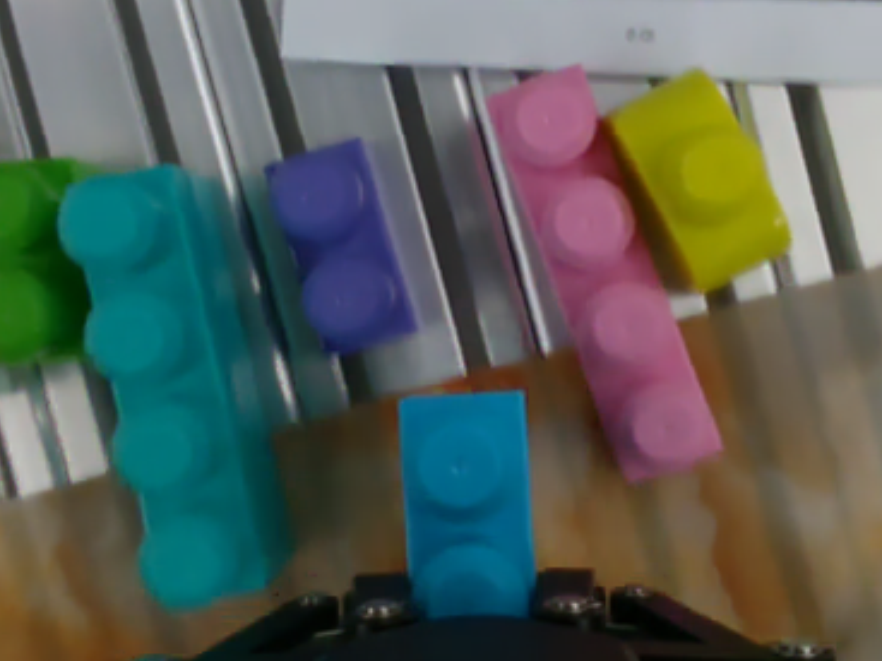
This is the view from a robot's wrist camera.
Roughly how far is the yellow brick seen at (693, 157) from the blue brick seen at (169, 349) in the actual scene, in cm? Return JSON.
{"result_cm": 15.1}
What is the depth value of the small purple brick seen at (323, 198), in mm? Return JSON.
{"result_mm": 310}
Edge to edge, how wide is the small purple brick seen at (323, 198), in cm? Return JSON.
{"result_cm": 2.7}
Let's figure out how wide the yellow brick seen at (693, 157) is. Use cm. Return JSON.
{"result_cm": 3.3}
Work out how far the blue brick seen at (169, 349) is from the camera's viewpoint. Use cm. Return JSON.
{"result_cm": 29.7}
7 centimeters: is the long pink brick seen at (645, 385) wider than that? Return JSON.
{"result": false}
